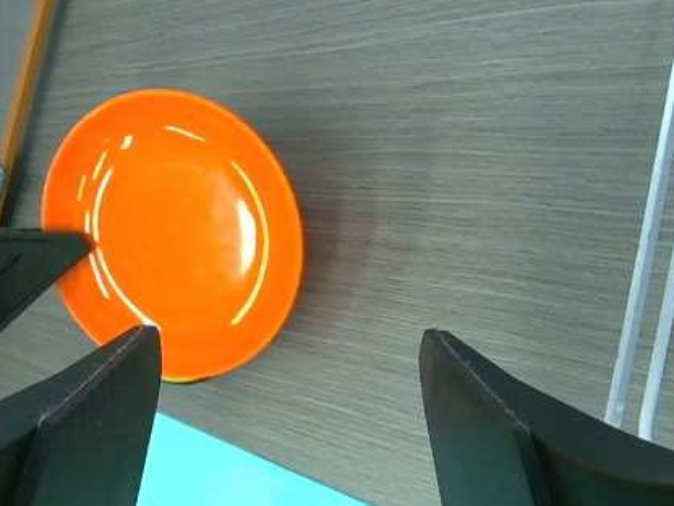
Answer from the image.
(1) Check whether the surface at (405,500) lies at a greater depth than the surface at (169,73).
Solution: no
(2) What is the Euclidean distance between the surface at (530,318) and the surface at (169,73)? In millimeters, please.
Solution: around 325 mm
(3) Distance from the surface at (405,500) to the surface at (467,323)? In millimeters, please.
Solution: around 94 mm
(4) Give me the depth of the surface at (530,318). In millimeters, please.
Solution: around 297 mm
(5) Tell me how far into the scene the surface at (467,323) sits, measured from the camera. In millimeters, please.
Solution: around 314 mm
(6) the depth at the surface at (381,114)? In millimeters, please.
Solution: around 360 mm
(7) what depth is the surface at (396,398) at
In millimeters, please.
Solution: around 330 mm
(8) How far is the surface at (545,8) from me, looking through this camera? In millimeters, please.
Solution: around 314 mm
